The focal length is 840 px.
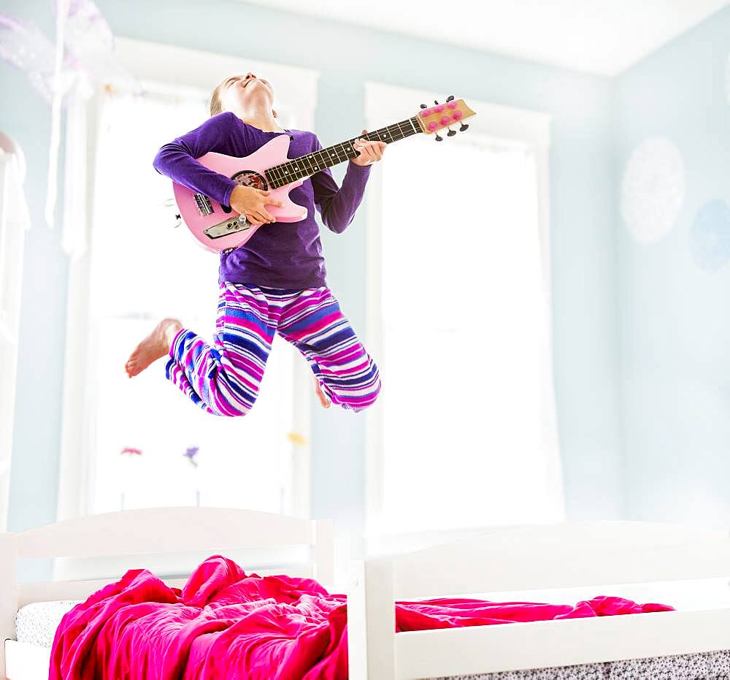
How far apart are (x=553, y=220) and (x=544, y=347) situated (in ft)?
2.00

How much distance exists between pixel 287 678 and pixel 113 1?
279 centimetres

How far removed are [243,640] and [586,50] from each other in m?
3.27

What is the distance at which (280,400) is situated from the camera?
10.6ft

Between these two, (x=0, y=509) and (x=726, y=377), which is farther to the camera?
(x=726, y=377)

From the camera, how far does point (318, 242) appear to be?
2105mm

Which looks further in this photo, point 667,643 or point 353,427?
point 353,427

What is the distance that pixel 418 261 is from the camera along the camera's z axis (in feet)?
11.7

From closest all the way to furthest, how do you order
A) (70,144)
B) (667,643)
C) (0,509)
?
(667,643) < (0,509) < (70,144)

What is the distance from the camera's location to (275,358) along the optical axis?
3.28m

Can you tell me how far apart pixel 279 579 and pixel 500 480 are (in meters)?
1.63

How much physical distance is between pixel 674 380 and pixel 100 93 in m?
2.61

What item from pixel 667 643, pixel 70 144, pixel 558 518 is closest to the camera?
pixel 667 643

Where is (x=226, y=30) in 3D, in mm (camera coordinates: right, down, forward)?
(-552, -1236, 3348)

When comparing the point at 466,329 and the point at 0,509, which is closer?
the point at 0,509

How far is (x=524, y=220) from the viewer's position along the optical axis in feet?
12.4

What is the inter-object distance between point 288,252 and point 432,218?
169cm

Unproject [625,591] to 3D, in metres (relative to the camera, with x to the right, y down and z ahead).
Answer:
(1.07, 1.03, 3.44)

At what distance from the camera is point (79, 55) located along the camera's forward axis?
3.07m

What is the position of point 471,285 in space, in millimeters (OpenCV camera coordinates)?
(464, -234, 3639)

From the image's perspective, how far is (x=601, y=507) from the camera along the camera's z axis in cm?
375

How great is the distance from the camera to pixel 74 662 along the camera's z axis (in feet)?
5.20

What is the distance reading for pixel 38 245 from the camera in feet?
9.89
